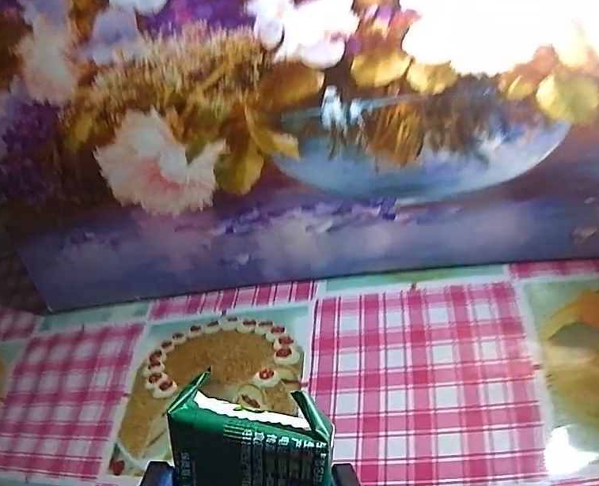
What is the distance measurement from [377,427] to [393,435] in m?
0.010

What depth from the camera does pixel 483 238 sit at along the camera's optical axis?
11.06 inches

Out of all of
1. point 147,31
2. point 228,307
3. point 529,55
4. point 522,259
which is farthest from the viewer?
point 228,307

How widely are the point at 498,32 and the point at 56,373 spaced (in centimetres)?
36.5

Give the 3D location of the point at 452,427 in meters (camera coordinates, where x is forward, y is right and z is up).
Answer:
(0.219, 0.077, -0.087)

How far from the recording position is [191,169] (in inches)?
11.54

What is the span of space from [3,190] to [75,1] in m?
0.159

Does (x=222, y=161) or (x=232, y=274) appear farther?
(x=232, y=274)

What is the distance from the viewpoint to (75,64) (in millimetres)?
268

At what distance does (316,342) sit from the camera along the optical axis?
0.280m

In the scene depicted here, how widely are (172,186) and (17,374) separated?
0.662 feet

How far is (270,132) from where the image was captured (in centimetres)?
27.5

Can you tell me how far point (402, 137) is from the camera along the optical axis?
0.263 meters

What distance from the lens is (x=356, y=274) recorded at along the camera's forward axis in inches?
12.27

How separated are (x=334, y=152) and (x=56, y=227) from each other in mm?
208

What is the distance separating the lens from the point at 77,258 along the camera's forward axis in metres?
0.341

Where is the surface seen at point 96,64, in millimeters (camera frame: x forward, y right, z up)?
(267, -119, 115)

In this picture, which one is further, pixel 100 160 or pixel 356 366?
pixel 100 160

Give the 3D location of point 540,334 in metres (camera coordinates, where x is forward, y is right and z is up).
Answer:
(0.244, 0.135, -0.044)

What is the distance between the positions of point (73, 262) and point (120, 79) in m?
0.152

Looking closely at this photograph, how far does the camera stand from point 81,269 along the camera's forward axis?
13.63 inches

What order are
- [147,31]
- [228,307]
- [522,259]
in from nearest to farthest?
[147,31], [522,259], [228,307]

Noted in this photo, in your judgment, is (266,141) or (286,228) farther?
(286,228)
